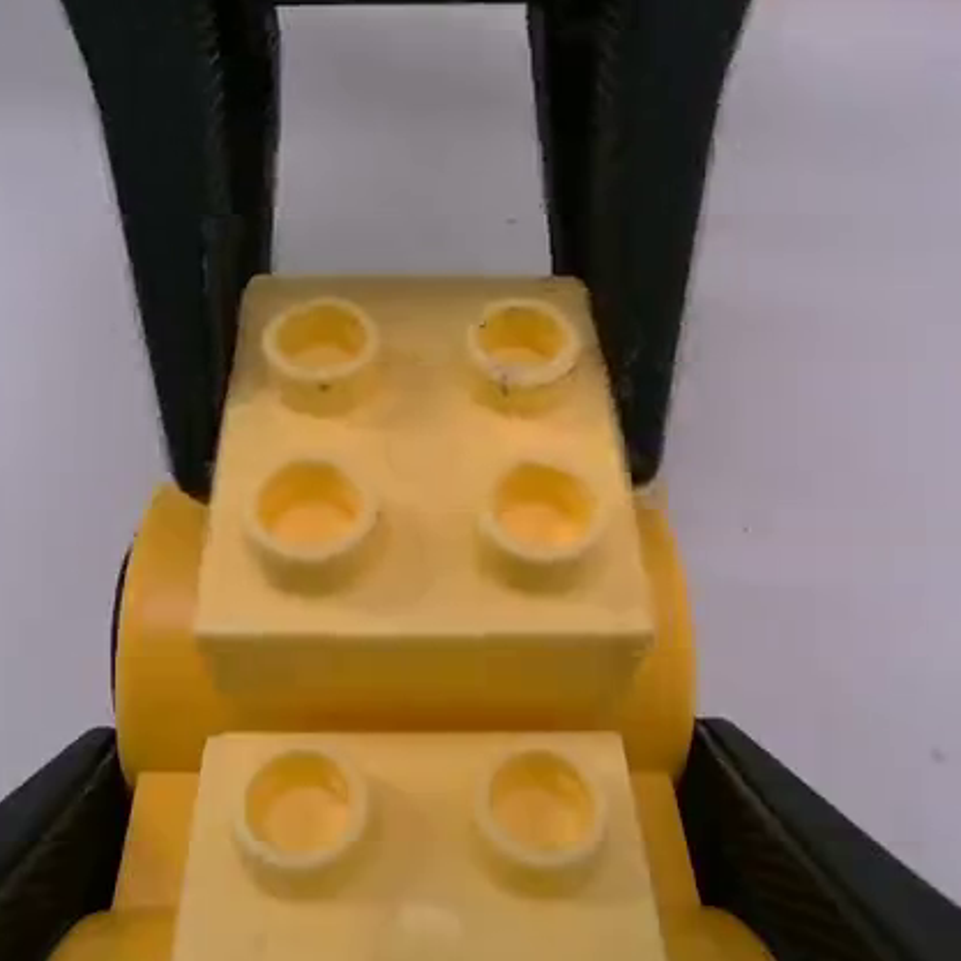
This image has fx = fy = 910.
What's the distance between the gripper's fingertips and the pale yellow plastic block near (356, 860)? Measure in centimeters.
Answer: 3.8
